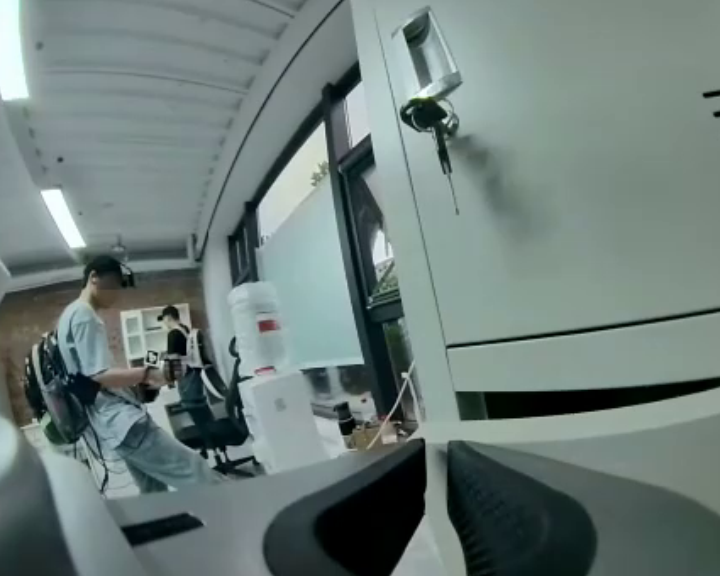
(1) farther from camera: point [232, 426] or point [504, 151]?
Solution: point [232, 426]
(2) What's the camera-distance offset of point [260, 429] beyond point [566, 144] in cm? Leave out the unit.
Solution: 114.1
(3) How distant is point [232, 426] from point [295, 414] in cm? Leave out the unit.
Solution: 120.9
(4) Depth reading at point [295, 414] in cm? Leave out the unit.
Solution: 133.0
